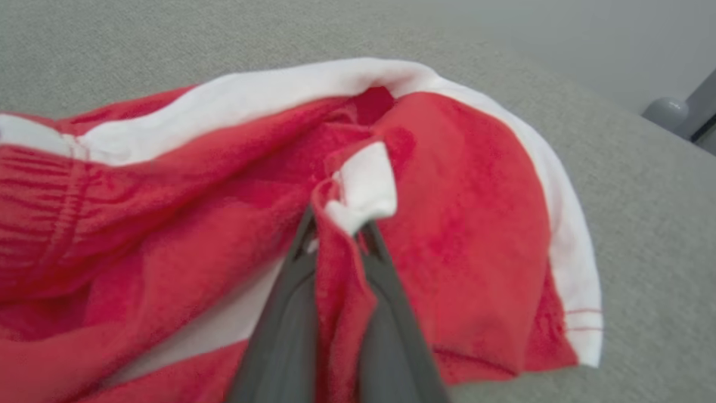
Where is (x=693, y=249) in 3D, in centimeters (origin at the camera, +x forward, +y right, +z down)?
(18.9, 16.8, 2.4)

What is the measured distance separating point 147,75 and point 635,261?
264 millimetres

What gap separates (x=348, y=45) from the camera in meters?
0.251

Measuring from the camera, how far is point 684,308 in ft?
0.540

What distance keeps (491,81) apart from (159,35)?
0.714ft

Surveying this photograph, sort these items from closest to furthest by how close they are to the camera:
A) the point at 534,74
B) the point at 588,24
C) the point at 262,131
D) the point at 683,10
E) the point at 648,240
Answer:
the point at 262,131, the point at 648,240, the point at 534,74, the point at 683,10, the point at 588,24

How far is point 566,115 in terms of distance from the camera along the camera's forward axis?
242 mm

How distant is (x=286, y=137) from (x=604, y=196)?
169 mm

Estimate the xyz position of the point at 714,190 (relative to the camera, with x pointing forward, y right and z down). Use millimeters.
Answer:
(220, 210, -7)

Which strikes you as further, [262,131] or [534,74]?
[534,74]

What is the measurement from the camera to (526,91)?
0.818 ft

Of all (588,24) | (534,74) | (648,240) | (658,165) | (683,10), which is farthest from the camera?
(588,24)

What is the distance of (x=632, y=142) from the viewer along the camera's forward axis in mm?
236

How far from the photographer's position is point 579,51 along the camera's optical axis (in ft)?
1.526

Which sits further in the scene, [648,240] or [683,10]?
[683,10]

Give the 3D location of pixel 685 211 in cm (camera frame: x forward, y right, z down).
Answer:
(20.6, 17.9, 0.5)

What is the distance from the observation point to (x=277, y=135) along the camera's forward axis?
5.42 inches

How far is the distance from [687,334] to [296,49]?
0.249 meters

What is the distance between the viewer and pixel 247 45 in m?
0.231

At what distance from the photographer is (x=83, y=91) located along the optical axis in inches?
7.22

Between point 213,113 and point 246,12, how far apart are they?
16.6 centimetres

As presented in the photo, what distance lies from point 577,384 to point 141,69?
0.830 feet
